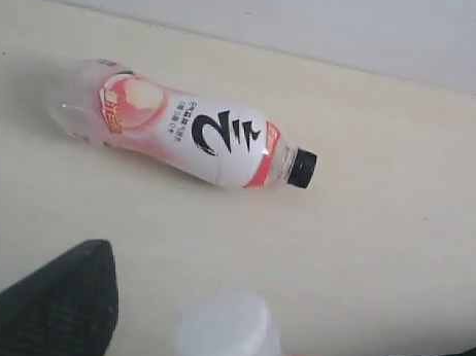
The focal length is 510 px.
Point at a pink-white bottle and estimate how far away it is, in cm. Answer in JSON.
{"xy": [104, 104], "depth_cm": 38.0}
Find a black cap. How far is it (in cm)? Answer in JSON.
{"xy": [304, 166], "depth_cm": 40.5}
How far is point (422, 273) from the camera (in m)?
0.431
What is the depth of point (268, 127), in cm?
39.9
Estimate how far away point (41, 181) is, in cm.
40.8
